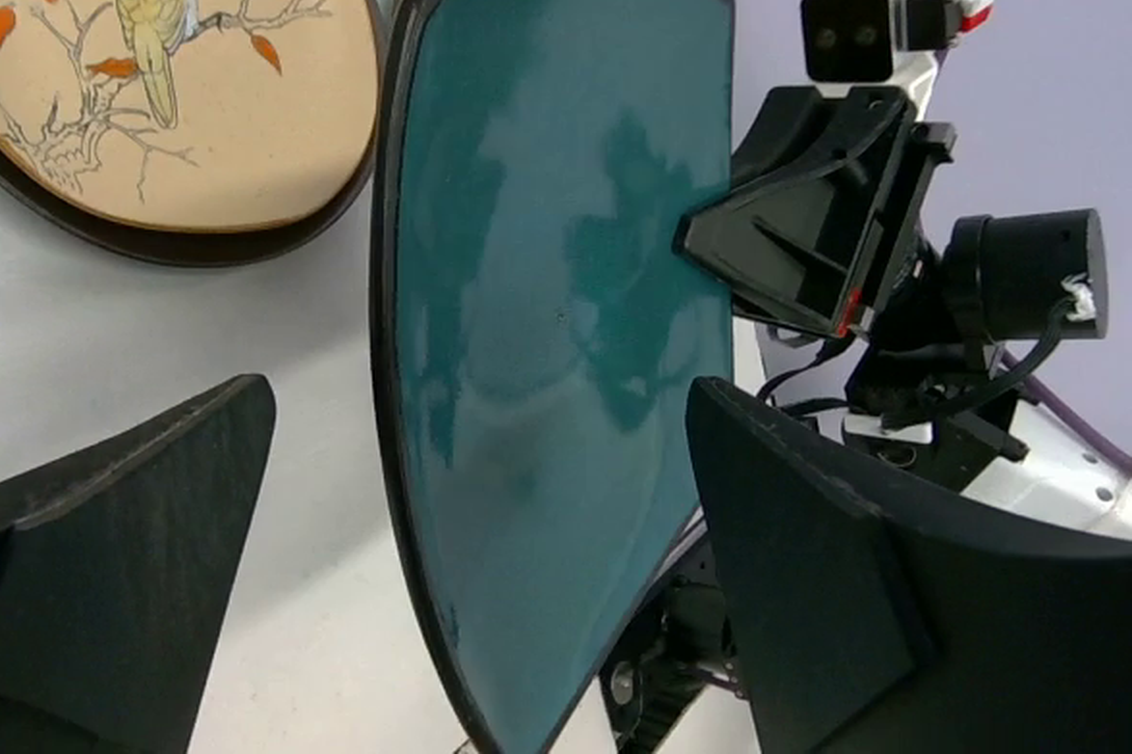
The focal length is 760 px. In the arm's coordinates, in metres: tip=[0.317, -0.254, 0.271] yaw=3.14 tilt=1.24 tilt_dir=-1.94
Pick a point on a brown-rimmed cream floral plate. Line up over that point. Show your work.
Brown-rimmed cream floral plate: at (130, 22)
Spot straight below the gripper: (458, 389)
Gap right in the image ≈ -0.005 m
Gap up in the image ≈ 0.172 m
Image right, in the arm's axes = (cos(yaw), sin(yaw)) = (cos(3.14), sin(3.14)) = (-1.000, 0.002)
Image up, in the arm's axes = (-sin(yaw), cos(yaw)) = (-0.002, -1.000)
Move = gap right · image right + gap up · image up = -0.005 · (-1.000, 0.002) + 0.172 · (-0.002, -1.000) = (0.005, -0.172) m
New position = tip + move = (0.317, -0.254) + (0.005, -0.172) = (0.322, -0.426) m
Distance to move = √(0.005² + (-0.172)²) = 0.172 m
Already lined up (within 0.02 m)? 0.172 ≥ 0.02, so no
